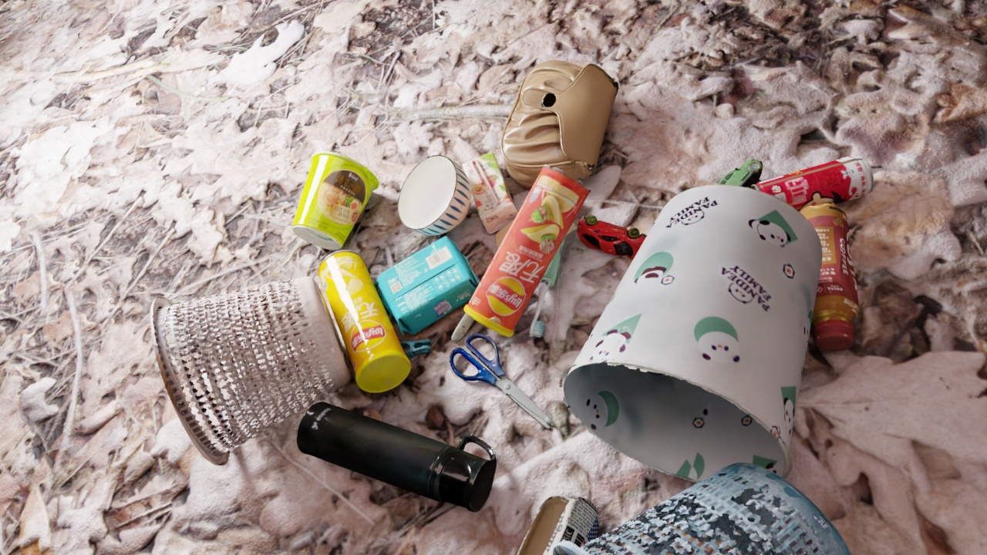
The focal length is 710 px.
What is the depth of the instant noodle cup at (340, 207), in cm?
108.5
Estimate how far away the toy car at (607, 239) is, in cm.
93.1
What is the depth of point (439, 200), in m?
1.000
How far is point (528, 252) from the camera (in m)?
0.869
